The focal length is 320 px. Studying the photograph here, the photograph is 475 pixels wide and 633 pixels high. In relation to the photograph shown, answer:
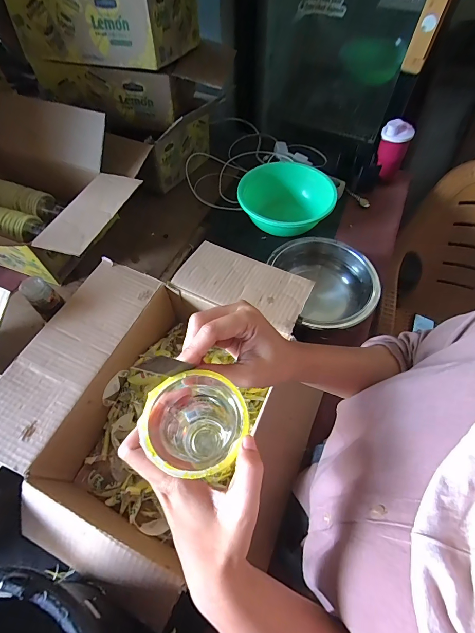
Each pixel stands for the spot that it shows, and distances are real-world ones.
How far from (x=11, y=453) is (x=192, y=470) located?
333 millimetres

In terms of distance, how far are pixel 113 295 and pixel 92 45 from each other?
55.8 cm

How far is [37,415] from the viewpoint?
42.9 centimetres

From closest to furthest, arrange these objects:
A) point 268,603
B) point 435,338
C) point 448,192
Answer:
point 268,603
point 435,338
point 448,192

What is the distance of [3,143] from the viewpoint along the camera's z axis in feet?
2.513

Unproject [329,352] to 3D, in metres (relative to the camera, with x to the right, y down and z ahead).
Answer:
(0.094, 0.037, 0.322)

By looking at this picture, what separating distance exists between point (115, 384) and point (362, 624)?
417 mm

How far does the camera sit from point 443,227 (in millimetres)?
1044

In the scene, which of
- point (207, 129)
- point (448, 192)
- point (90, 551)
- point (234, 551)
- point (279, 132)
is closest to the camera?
point (234, 551)

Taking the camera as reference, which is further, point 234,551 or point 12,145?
point 12,145

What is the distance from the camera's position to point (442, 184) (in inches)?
39.50

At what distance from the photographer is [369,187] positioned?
860mm

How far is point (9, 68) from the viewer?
97.3 cm

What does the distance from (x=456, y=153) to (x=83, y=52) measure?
1.441 metres

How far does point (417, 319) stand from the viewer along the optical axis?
1176 mm

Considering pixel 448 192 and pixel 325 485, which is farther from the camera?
pixel 448 192

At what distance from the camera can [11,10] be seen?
0.661 meters

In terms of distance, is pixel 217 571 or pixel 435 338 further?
pixel 435 338

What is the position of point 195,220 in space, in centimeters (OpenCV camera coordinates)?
(-11.1, -25.1, 82.6)

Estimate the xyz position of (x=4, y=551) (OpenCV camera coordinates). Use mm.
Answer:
(-337, 340, 456)

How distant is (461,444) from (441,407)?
46mm

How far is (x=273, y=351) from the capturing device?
0.844ft
